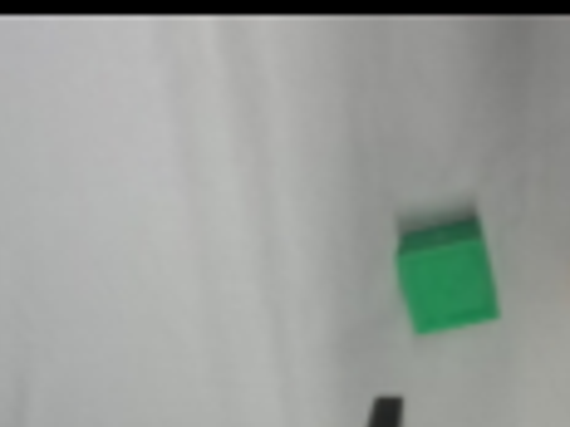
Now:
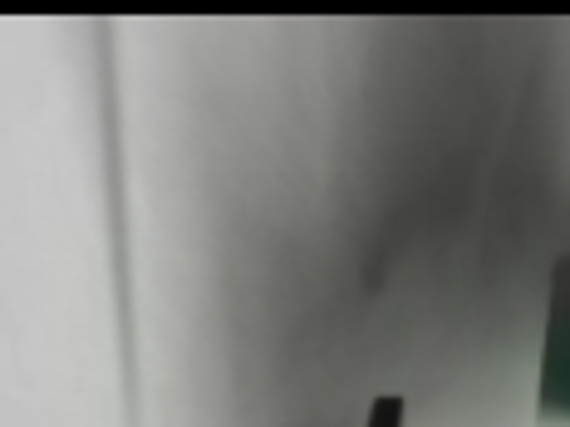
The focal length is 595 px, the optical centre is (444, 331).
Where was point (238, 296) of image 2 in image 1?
[338, 248]
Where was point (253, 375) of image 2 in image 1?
[348, 287]
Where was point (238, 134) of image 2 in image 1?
[333, 168]
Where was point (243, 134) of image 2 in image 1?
[336, 168]
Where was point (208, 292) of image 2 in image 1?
[324, 246]
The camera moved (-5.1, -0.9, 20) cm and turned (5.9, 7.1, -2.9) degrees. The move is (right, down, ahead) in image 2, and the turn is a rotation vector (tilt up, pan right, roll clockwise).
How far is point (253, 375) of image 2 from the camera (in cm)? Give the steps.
Same point in image 1: (348, 287)
Lens distortion: small
With the camera's turn undone = (348, 287) rotated by (-5.9, -7.1, 2.9) degrees = (272, 341)
Disparity in y = 341 - 375 = -34 px
Pixels from centre = 341 - 331 = 10 px
Depth = (focal length * move down - pixels from centre * move ahead) / disparity = (595 * (-0.9) - 10 * 20) / (-34) = (-535.5 - 200) / (-34) = -735.5 / (-34) = 21.6 cm
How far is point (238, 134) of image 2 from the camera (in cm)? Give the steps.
Same point in image 1: (333, 168)
Lens distortion: small
With the camera's turn undone = (333, 168) rotated by (-5.9, -7.1, 2.9) degrees = (265, 221)
Disparity in y = 221 - 134 = 87 px
Pixels from centre = 221 - 331 = -110 px
Depth = (focal length * move down - pixels from centre * move ahead) / disparity = (595 * (-0.9) - (-110) * 20) / 87 = (-535.5 - (-2200)) / 87 = 1664.5 / 87 = 19.1 cm
